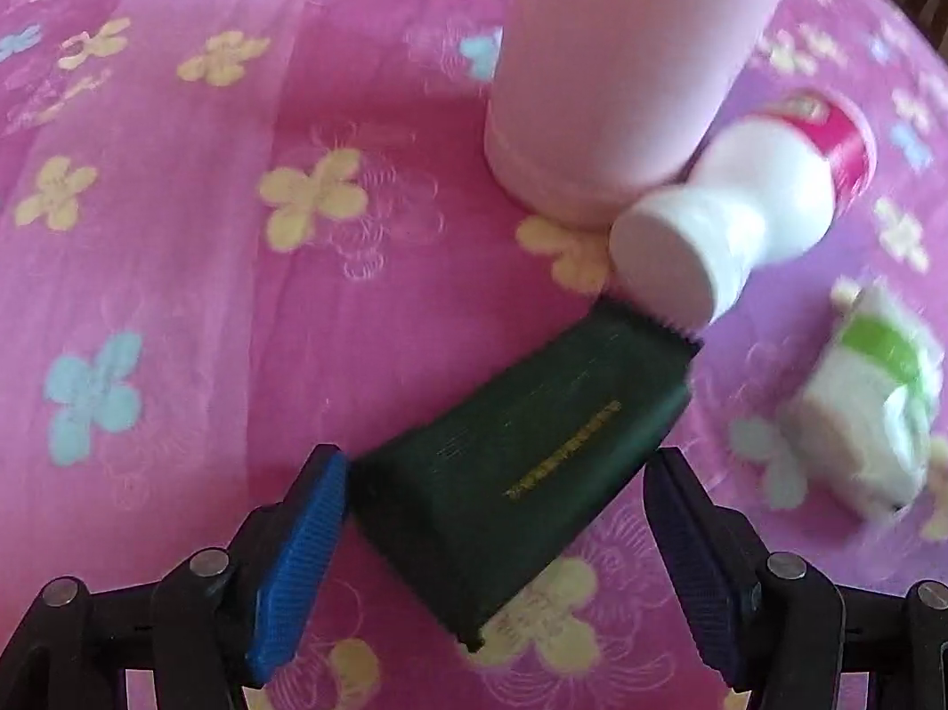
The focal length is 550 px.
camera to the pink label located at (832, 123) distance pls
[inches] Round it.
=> About 6 inches from the camera.
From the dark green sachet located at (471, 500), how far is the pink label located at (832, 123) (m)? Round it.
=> I'd say 0.16 metres.
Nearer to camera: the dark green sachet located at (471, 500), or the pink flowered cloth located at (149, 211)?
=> the dark green sachet
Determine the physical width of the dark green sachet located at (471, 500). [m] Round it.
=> Something like 0.04 metres.
